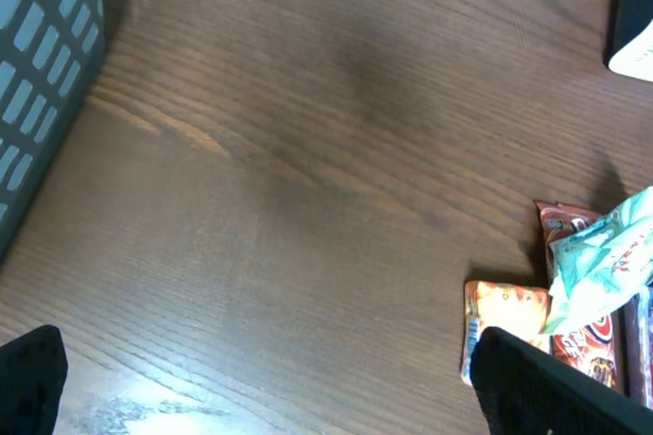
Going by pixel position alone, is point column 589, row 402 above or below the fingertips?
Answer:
Point column 589, row 402 appears below the fingertips in the image.
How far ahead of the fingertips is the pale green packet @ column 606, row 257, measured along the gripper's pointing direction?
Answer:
About 6.7in, forward only.
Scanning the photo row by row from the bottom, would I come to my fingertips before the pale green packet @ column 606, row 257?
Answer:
Yes.
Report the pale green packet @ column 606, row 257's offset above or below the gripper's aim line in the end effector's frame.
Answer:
You'd move 3.5in down.
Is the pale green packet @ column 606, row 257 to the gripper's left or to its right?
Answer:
Right, that's it.
